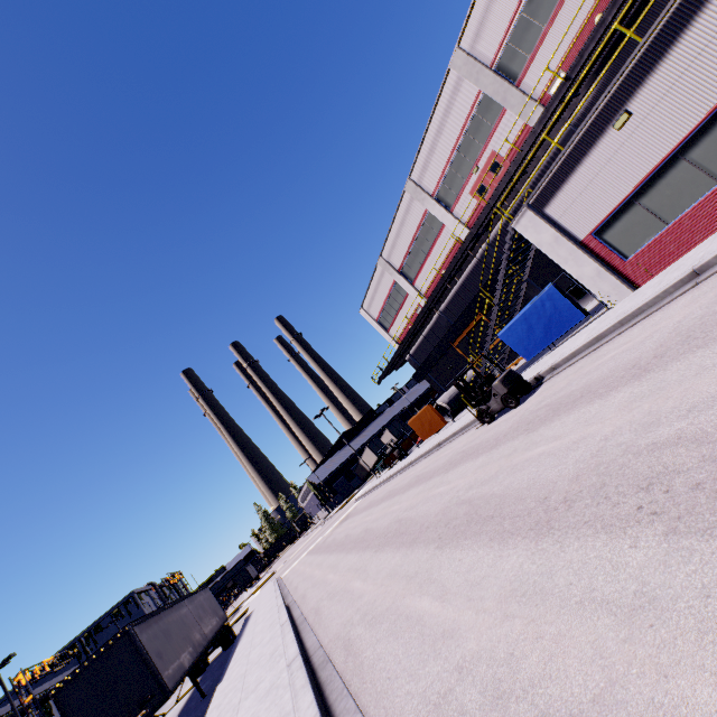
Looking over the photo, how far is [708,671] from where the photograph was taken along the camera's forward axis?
6.72 feet

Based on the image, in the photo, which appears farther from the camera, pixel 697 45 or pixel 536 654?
pixel 697 45

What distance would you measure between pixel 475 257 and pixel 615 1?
13169 millimetres

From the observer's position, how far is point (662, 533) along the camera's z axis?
312 centimetres

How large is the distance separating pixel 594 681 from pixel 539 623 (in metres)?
0.89

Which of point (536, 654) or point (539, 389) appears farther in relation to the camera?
point (539, 389)

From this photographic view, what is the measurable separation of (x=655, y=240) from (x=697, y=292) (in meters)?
4.89

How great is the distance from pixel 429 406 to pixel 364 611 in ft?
62.3

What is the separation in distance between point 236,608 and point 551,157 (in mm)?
59123

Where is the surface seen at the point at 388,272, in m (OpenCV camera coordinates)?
(2.79, -8.06, 33.72)

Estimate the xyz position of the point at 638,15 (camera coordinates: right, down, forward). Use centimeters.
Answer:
(1121, -1377, 1438)

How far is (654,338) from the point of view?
24.6 feet

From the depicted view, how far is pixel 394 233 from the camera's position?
30734 millimetres

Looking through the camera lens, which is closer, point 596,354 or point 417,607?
point 417,607

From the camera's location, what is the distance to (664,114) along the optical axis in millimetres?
9906

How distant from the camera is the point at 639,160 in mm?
10797

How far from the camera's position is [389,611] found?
6.49m

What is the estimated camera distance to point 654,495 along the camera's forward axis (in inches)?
141

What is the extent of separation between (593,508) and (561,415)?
14.3 feet

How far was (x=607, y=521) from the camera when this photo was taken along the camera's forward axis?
12.6 feet

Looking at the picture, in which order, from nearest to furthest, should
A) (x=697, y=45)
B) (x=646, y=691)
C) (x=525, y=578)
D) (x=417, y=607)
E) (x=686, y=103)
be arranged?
(x=646, y=691), (x=525, y=578), (x=417, y=607), (x=697, y=45), (x=686, y=103)

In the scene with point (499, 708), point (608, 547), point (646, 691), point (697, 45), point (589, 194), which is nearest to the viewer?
point (646, 691)

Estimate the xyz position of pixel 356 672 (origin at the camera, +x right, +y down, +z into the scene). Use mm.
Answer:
(-26, 4794, 5469)
